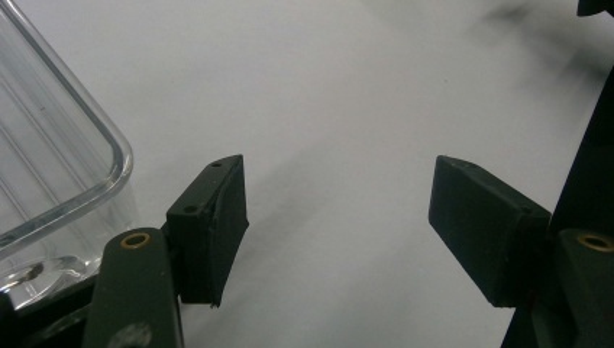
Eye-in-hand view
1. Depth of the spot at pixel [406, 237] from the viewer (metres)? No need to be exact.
About 0.17m.
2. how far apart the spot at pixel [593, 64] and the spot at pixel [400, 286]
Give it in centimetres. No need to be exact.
Approximately 36cm.
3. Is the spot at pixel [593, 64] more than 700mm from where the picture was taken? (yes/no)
no
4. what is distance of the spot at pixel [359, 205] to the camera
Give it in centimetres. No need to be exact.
That's 17cm.
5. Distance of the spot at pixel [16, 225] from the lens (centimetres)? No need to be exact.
12cm from the camera.
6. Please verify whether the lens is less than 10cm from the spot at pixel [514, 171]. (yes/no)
no
